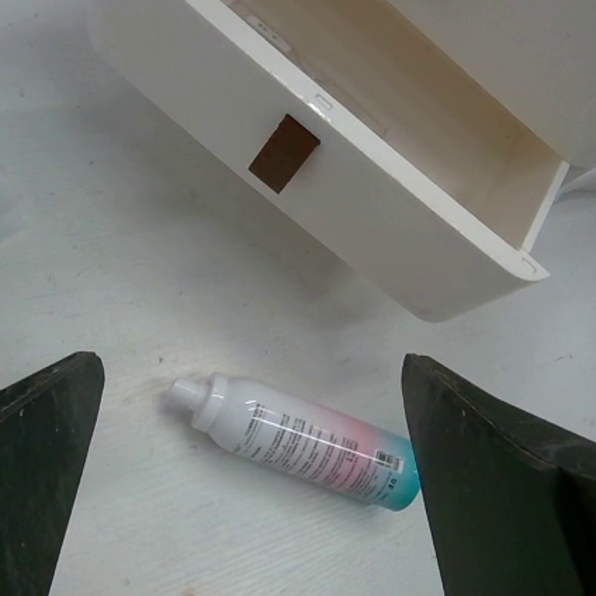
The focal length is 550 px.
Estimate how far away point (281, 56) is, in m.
0.245
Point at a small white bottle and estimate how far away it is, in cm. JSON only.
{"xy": [315, 443], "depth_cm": 30.9}
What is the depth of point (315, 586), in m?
0.327
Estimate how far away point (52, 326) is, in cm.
32.0
